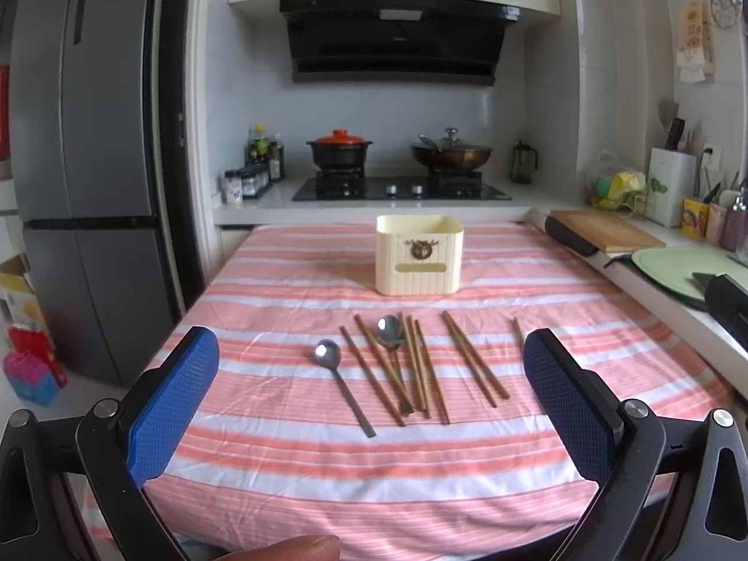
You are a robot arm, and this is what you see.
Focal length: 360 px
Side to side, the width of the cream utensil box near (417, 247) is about six inches.
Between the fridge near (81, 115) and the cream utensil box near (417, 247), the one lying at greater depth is the fridge.
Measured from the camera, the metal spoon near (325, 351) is nineteen inches away.
